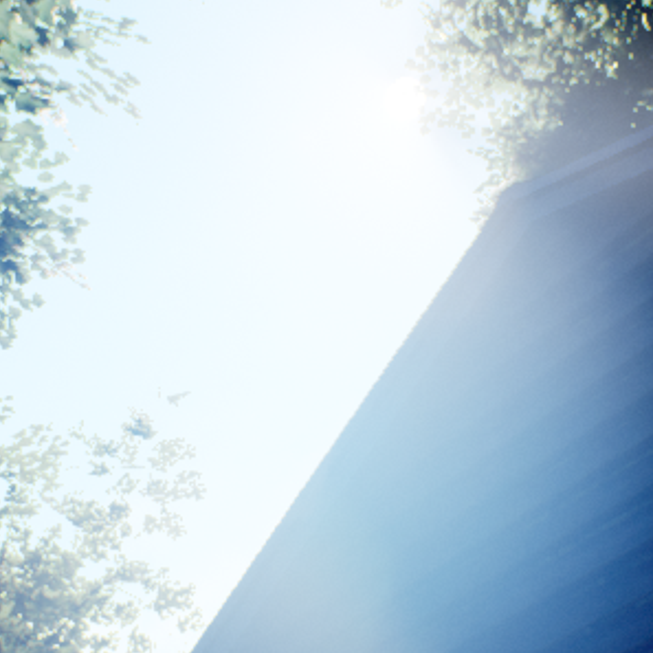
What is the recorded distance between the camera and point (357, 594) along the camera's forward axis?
16.1 feet

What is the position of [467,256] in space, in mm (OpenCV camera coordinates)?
(857, -411, 4422)

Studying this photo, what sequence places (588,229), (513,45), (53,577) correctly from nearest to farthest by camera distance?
1. (588,229)
2. (513,45)
3. (53,577)

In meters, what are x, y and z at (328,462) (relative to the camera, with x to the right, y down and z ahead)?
(0.01, 0.92, 4.61)

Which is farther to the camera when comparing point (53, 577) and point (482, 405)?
point (53, 577)

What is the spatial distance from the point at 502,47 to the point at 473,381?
59.2 ft

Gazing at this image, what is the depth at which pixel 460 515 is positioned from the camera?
15.1 ft

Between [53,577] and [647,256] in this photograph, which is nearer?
[647,256]

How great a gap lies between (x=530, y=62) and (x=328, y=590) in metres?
18.3

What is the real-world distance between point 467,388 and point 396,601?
1539 mm

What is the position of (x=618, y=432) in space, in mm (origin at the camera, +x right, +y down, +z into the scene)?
(1720, 642, 4196)

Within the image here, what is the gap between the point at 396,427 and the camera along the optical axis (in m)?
4.60

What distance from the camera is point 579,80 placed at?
65.4ft

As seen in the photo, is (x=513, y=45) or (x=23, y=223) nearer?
(x=513, y=45)

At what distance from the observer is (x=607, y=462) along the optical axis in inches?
165

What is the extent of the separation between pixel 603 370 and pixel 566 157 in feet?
48.2

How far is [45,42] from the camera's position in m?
19.9

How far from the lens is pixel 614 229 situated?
4561mm

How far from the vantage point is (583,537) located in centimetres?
414

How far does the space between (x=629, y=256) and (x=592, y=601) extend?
6.84ft

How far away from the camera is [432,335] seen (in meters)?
4.52

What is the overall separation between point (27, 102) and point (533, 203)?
1550 cm

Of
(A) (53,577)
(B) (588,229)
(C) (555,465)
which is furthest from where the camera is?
(A) (53,577)
